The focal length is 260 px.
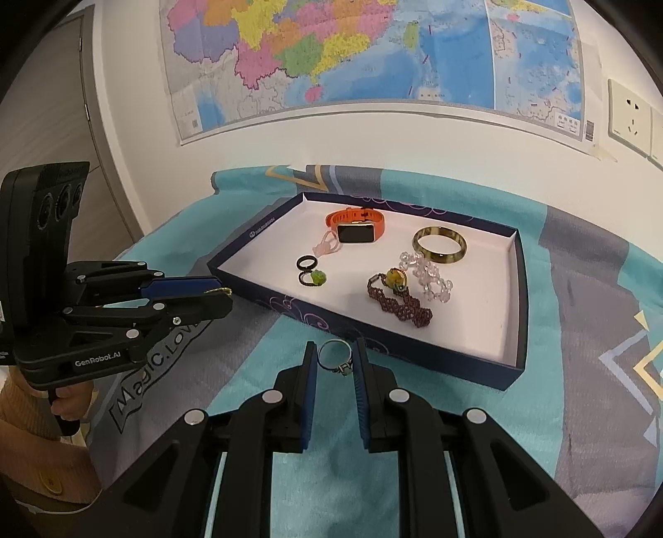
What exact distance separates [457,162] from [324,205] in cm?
20.4

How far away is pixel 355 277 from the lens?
0.248 m

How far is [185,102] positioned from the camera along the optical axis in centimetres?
45.9

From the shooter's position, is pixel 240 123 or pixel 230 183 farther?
pixel 230 183

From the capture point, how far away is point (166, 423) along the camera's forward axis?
150mm

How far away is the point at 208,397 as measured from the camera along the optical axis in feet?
0.555

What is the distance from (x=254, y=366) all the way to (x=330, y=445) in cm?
8.8

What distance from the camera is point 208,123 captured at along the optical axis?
0.474 meters

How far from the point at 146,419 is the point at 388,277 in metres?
0.253

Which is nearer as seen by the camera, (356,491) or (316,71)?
(356,491)

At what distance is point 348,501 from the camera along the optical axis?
108 millimetres

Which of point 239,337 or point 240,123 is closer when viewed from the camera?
point 239,337

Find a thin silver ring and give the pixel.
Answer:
(337, 359)

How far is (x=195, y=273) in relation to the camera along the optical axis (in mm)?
292

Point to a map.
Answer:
(373, 62)

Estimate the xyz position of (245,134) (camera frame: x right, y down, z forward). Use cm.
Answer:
(-18.9, -32.7, 45.2)

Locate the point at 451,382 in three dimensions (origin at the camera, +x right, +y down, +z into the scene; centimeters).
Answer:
(8.3, 6.8, 15.6)

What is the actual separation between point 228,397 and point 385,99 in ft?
1.328

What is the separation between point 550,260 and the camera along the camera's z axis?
221mm
